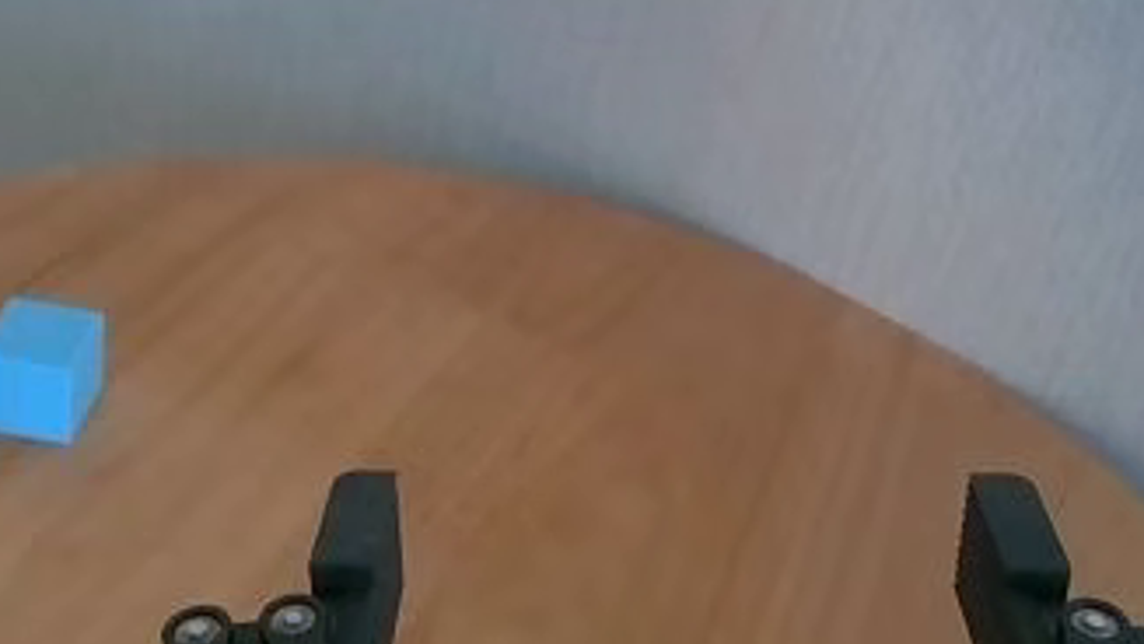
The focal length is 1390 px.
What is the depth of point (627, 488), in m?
0.465
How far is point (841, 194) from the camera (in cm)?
58.6
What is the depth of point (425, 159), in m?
0.728
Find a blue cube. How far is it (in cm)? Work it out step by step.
Location: (36, 383)
Endpoints: (25, 439), (51, 302)
Apparent size = √((51 - 25)² + (439 - 302)²) = 139 px
Physical size ≈ 4.3 cm
Depth = focal length × physical size / apparent size = 1390 × 4.3 / 139 = 43.0 cm
